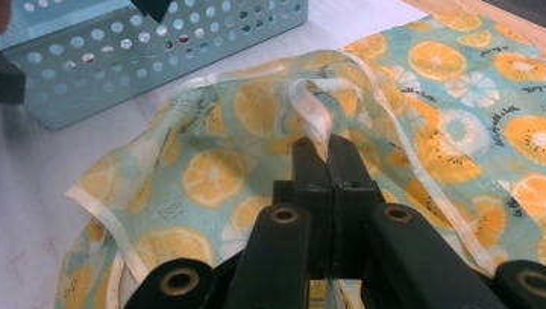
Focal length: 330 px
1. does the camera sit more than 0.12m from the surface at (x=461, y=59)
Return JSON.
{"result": true}
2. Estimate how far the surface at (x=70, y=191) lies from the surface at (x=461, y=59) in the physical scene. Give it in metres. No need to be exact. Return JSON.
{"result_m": 0.32}
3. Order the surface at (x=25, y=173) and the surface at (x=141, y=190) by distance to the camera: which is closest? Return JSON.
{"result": "surface at (x=141, y=190)"}
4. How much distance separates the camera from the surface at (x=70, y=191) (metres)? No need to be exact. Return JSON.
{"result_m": 0.20}
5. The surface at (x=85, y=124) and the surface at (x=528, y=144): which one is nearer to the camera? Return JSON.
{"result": "surface at (x=528, y=144)"}
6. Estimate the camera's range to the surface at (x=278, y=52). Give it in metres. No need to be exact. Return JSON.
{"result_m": 0.33}
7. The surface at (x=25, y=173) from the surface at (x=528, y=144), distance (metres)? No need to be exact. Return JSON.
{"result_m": 0.39}
